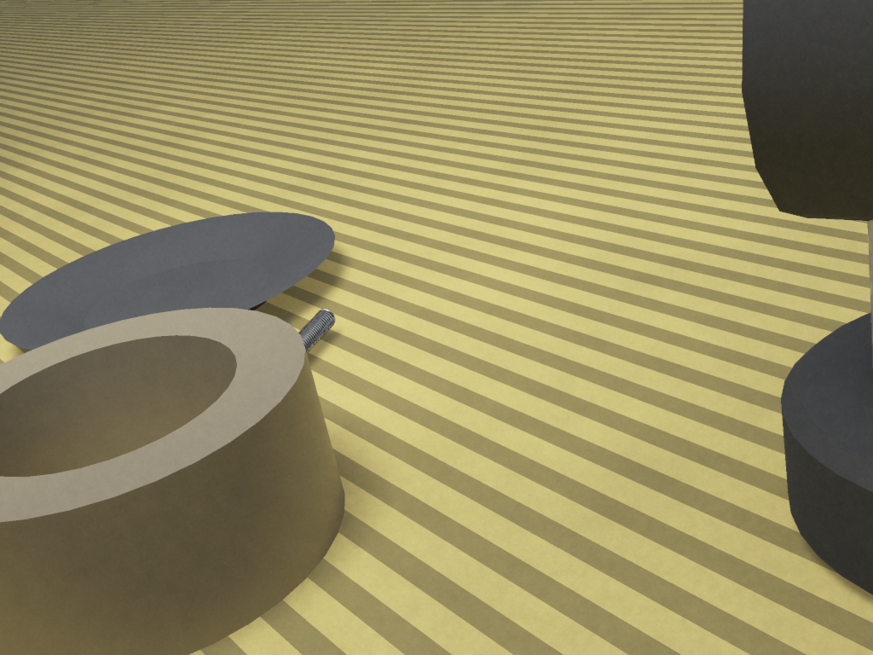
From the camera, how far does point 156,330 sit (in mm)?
338

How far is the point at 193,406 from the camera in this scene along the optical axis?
34.2 centimetres

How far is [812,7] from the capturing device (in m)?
0.20

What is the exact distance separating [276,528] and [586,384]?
122 mm

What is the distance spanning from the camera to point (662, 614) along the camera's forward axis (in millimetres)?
250

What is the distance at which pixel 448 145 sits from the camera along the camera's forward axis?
65.2 cm

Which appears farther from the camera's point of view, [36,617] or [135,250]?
[135,250]

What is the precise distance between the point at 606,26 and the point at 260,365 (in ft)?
2.17

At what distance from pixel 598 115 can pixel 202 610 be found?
17.78 inches

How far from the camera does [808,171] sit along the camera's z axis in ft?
0.71

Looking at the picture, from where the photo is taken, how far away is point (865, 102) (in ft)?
0.66

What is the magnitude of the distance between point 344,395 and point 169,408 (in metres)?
0.06

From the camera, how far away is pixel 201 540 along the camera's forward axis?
0.26 metres

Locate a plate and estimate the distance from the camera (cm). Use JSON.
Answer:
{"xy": [171, 274], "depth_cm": 52.3}

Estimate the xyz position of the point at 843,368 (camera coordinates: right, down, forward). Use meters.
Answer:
(0.097, 0.010, 0.264)

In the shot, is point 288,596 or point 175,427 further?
point 175,427

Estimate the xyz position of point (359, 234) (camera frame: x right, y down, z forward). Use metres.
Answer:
(-0.037, -0.045, 0.535)

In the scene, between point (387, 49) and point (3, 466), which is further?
point (387, 49)
